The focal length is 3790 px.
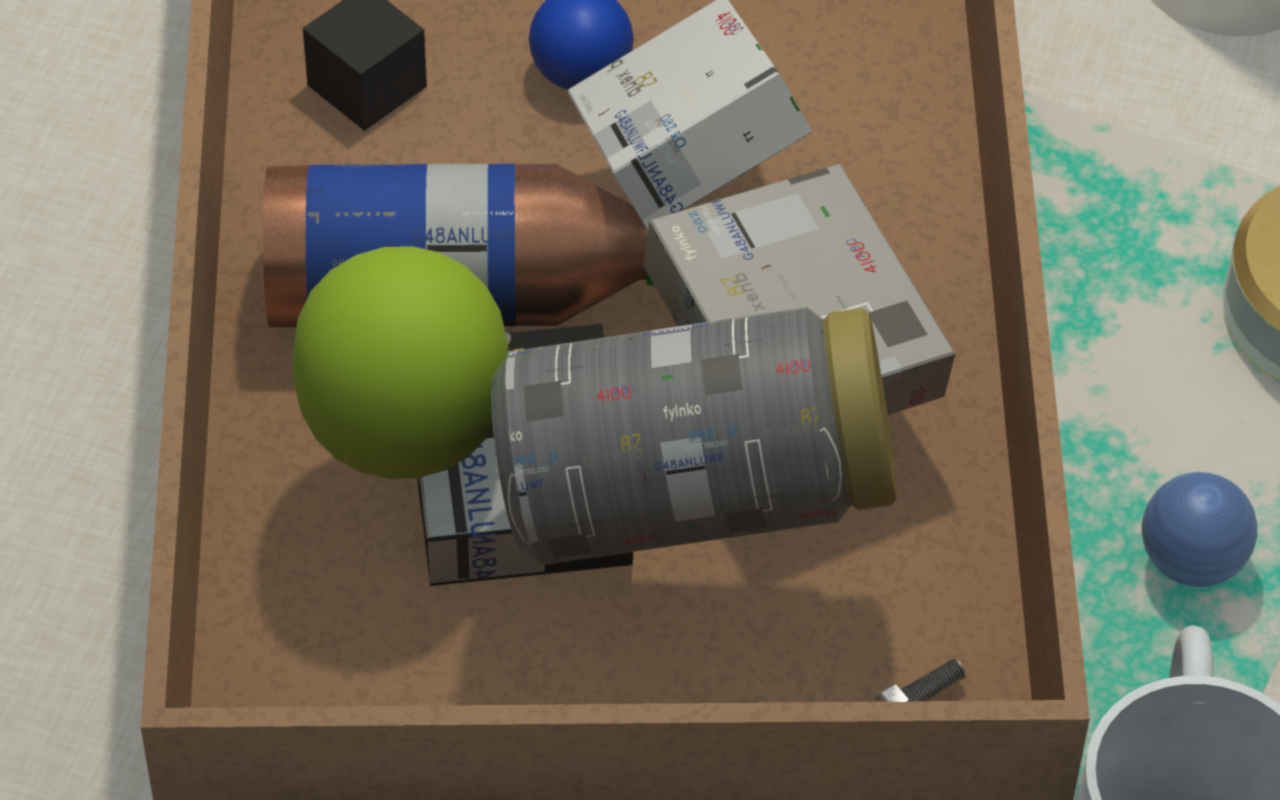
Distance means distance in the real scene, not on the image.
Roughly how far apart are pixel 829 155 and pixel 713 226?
11.8cm

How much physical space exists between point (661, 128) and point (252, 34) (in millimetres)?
207

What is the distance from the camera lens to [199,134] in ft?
4.399

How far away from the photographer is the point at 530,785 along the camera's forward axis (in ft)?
4.022

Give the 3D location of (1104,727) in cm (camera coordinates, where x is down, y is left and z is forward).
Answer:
(10.3, -14.6, 119.3)

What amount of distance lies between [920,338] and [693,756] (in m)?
0.184

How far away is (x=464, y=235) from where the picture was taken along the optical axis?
1.338 meters

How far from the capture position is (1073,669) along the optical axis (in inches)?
47.68

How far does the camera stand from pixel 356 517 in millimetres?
1331

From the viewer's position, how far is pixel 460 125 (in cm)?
144.0

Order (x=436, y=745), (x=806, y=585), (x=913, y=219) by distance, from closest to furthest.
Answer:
(x=436, y=745) < (x=806, y=585) < (x=913, y=219)

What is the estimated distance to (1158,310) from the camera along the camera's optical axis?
139.4 centimetres

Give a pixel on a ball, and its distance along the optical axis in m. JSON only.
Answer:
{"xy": [578, 38], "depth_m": 1.421}

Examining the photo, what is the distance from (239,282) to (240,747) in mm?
245

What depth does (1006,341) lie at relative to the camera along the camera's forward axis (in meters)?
1.354

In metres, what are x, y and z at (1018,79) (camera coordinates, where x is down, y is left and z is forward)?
(-0.115, -0.136, 1.362)

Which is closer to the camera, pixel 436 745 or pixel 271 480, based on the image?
pixel 436 745

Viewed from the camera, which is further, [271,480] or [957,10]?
[957,10]
